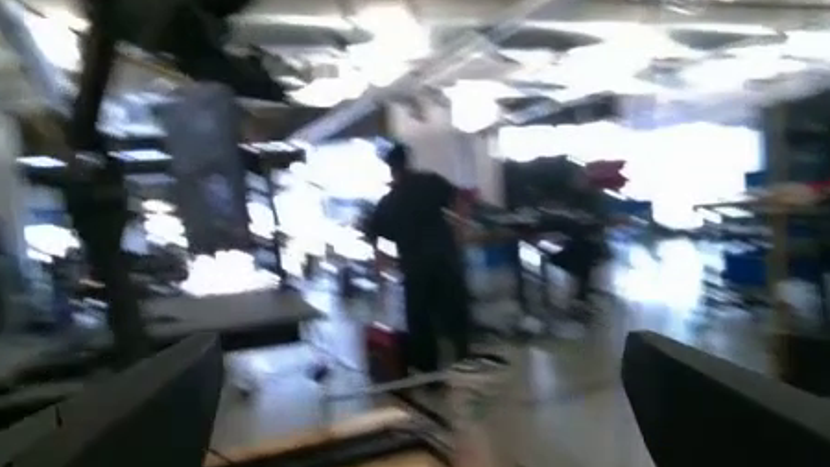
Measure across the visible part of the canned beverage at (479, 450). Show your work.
Physical size ≈ 5.4 cm
Edges: (454, 453), (515, 446)
Apparent size = sqrt((515 - 454)^2 + (453 - 446)^2) = 61 px
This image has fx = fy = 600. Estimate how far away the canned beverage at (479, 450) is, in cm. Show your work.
Distance from the camera = focal length * physical size / apparent size = 600 * 5.4 / 61 = 53.1 cm
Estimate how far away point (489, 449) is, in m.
0.52
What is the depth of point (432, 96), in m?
5.31
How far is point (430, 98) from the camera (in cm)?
530.3
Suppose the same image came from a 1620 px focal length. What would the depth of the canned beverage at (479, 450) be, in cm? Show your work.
Distance from the camera = focal length * physical size / apparent size = 1620 * 5.4 / 61 = 143.4 cm
